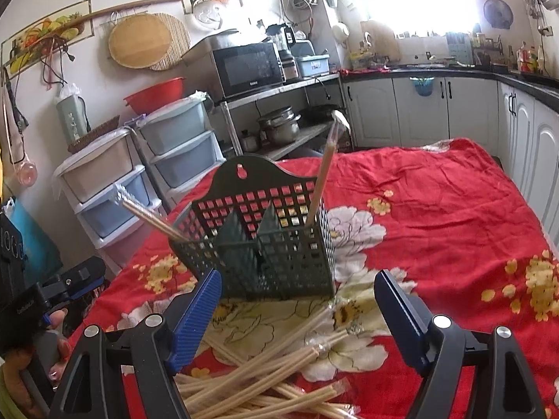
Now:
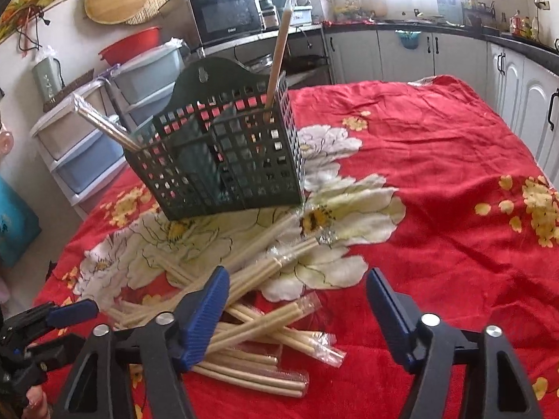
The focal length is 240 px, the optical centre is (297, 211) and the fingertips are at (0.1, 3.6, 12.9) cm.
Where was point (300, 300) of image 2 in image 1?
[335, 384]
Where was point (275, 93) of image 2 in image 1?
[317, 212]
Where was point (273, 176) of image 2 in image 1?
[310, 275]
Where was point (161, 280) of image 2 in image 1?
[208, 355]
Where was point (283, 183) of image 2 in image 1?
[317, 279]
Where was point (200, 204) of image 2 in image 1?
[241, 290]
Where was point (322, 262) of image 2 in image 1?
[351, 350]
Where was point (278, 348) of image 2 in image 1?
[316, 416]
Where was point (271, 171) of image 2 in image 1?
[307, 269]
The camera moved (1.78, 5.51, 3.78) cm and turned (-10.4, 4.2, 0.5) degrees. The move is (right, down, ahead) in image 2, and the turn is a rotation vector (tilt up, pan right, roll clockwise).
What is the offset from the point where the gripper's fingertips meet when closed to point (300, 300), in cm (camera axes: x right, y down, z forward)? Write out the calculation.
Match in image 1: (335, 384)
Lens distortion: too large to triangulate
Depth ≈ 14.8 cm
Right of the camera ≈ 0.2 cm
Down from the camera ≈ 5.8 cm
Offset = (right, down, depth) − fingertips = (0.2, 5.8, 14.8) − (0.1, 3.6, 12.9) = (0.1, 2.2, 1.9) cm
Between the fingers? no
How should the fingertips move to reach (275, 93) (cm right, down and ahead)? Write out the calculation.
Match in image 1: (317, 212)
Lens distortion: too large to triangulate
Depth ≈ 16.7 cm
Right of the camera ≈ -1.7 cm
Down from the camera ≈ -9.1 cm
Offset = (right, down, depth) − fingertips = (-1.7, -9.1, 16.7) − (0.1, 3.6, 12.9) = (-1.8, -12.7, 3.8) cm
Between the fingers? no
